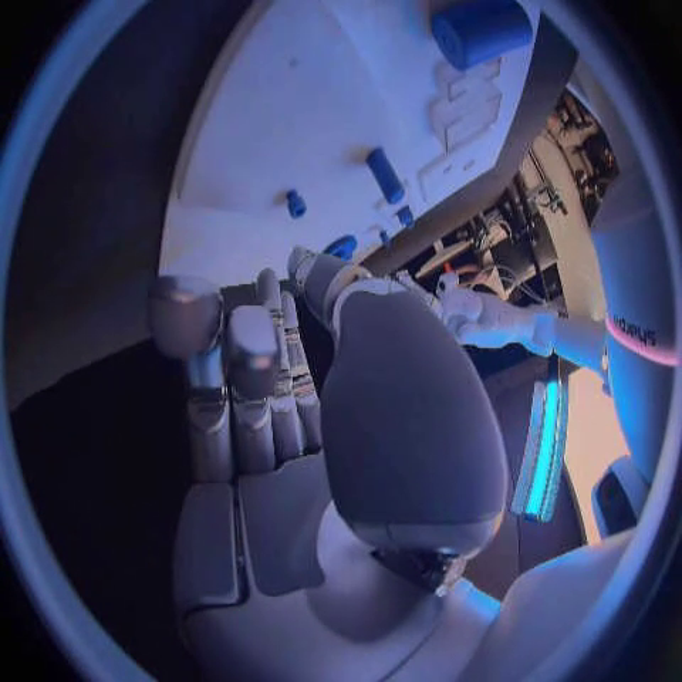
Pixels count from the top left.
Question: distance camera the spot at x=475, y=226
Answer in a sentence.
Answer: The spot at x=475, y=226 sits 113.6 centimeters from the camera.

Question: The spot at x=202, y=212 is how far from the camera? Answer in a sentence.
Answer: The spot at x=202, y=212 lies at roughly 9.8 centimeters from the camera.

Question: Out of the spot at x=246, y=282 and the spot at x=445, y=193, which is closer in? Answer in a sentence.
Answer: Depth-wise, of the spot at x=246, y=282 and the spot at x=445, y=193, the nearer is the spot at x=246, y=282.

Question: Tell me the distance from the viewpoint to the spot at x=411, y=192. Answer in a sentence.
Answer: The depth of the spot at x=411, y=192 is 22.7 centimeters.

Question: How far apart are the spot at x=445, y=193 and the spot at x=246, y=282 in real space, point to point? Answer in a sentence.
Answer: From the spot at x=445, y=193 to the spot at x=246, y=282 it is 35.6 centimeters.

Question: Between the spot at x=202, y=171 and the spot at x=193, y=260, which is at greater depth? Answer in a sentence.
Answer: Between the spot at x=202, y=171 and the spot at x=193, y=260, the more distant from the lens is the spot at x=193, y=260.

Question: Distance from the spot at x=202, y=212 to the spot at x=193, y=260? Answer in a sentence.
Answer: Going straight from the spot at x=193, y=260 to the spot at x=202, y=212 covers 5.0 centimeters.

